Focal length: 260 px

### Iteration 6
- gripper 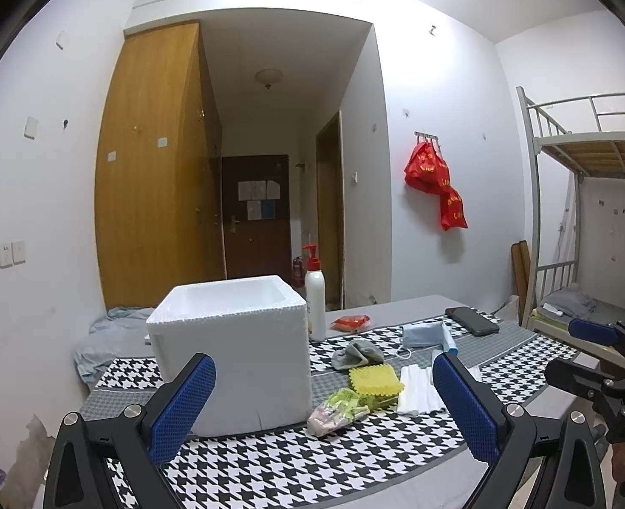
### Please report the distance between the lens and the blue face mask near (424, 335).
45.7 cm

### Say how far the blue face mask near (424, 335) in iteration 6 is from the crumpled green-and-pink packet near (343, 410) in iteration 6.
26.1 cm

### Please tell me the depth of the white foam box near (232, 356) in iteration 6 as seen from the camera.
25.0 cm


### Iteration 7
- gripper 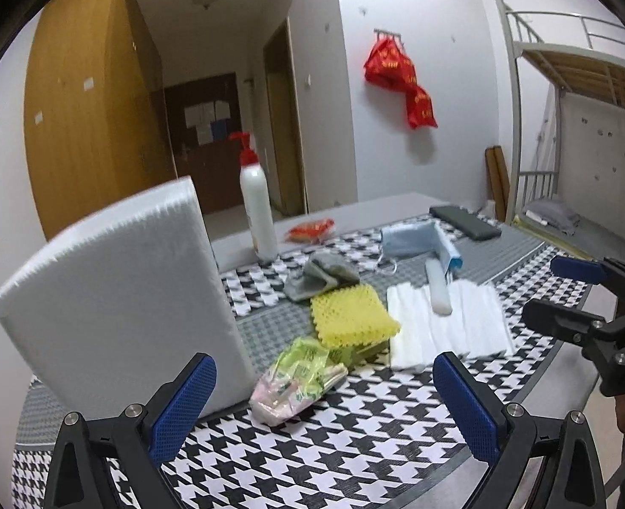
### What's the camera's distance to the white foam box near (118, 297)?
11.9 cm

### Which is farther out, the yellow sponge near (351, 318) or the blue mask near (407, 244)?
the blue mask

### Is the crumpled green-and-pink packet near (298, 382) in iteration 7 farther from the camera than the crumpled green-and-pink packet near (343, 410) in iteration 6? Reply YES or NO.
NO

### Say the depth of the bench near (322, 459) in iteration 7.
13.6 cm

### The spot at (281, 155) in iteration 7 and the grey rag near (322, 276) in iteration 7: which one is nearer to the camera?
the grey rag near (322, 276) in iteration 7

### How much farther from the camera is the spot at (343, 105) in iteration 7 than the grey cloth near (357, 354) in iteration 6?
91.7 cm

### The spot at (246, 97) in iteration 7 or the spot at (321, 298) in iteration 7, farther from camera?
the spot at (246, 97) in iteration 7

